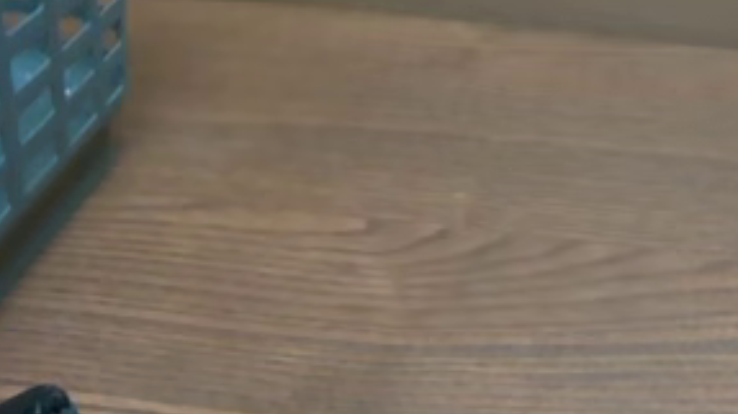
Is pixel x=703, y=351 nearer the camera than pixel x=232, y=65 is? (Y/N) Answer: Y
the depth at pixel x=366, y=232 in millimetres? Answer: around 403 mm
Tell me how much more distant pixel x=626, y=50 is than pixel x=171, y=232. (in millimetres) Answer: around 159 mm
Work out how much farther pixel x=726, y=122 lies from the camera than pixel x=101, y=65 does. (in millimetres) Answer: around 79 mm
